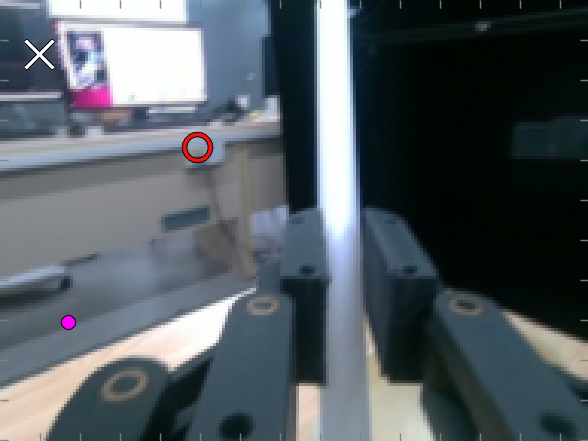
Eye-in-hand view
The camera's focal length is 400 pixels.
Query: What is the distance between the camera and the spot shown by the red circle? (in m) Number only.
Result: 1.57
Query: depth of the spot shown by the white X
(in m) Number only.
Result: 1.50
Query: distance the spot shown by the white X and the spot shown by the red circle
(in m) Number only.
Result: 0.67
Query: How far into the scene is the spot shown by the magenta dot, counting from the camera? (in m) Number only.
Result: 1.55
